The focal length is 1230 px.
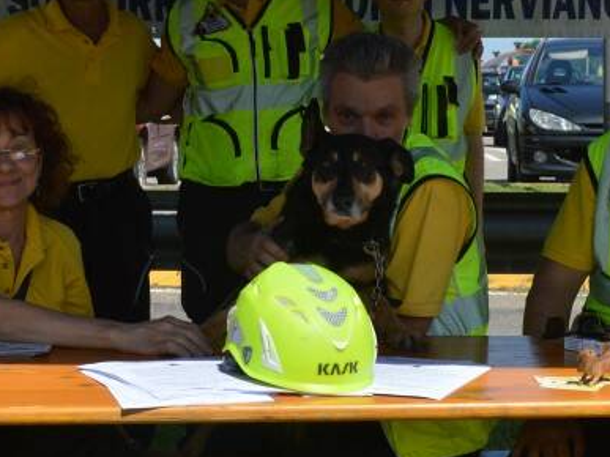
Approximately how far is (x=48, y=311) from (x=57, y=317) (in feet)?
0.12

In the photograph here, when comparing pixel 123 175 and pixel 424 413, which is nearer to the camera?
pixel 424 413

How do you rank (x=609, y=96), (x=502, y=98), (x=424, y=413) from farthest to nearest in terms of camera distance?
(x=502, y=98) > (x=609, y=96) > (x=424, y=413)

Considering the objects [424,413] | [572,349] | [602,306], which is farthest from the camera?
[602,306]

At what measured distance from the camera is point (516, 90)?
13752 mm

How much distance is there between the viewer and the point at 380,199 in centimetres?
265

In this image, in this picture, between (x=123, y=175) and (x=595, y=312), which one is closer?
(x=595, y=312)

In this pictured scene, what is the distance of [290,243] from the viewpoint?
2.72 meters

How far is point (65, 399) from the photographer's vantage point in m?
2.26

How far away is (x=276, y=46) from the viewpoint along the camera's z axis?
14.6 feet

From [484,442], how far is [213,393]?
0.85 meters

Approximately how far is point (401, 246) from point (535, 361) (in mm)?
386

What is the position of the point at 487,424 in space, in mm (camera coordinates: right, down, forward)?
(434, 465, 2949)

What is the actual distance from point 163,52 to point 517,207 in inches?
277

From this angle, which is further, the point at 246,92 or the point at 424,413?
the point at 246,92

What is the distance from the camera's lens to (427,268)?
272 centimetres

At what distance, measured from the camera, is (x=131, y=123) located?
14.9 ft

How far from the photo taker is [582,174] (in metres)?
3.32

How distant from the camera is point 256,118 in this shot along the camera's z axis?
14.6ft

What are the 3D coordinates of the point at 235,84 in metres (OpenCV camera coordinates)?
(-0.25, -0.52, 4.46)

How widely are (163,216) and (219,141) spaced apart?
644 centimetres

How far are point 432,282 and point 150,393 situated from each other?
30.3 inches

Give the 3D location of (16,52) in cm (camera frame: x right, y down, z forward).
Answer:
(-104, -63, 441)
